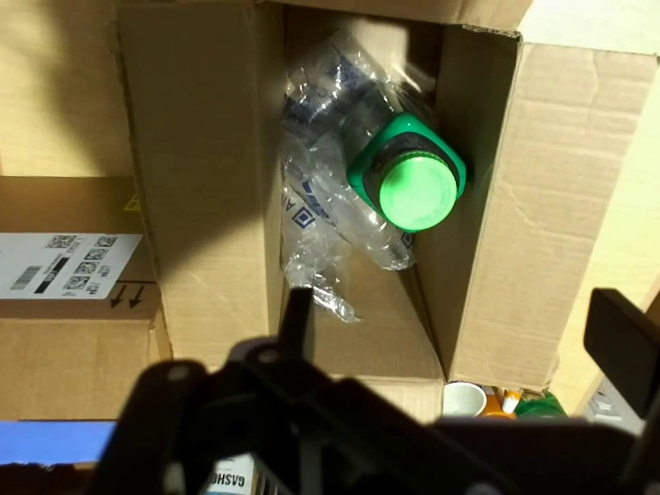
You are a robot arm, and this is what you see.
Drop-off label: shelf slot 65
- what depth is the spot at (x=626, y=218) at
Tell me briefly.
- Close to 0.644 m.
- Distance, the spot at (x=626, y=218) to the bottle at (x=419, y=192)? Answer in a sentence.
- My estimate is 0.426 m.
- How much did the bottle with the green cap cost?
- I can't tell its price from the photo.
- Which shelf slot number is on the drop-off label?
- Slot 65
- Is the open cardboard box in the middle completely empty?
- No, there are things inside it.
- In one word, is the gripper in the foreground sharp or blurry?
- Blurry
